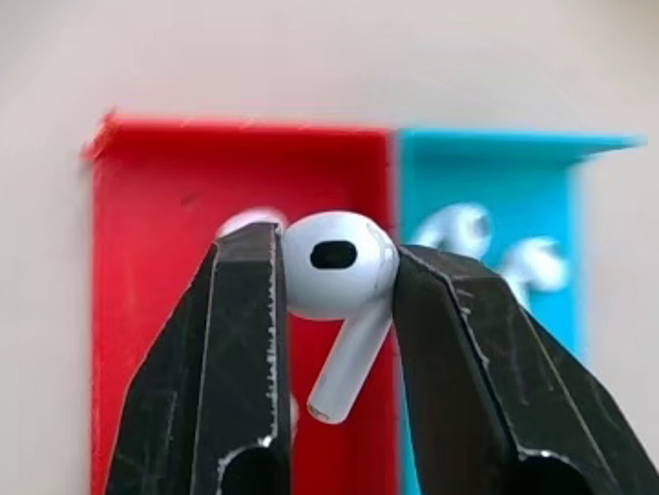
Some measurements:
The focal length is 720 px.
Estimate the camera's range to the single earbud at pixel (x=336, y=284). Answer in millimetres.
98
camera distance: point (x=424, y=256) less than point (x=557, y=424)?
no
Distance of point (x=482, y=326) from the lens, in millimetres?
74
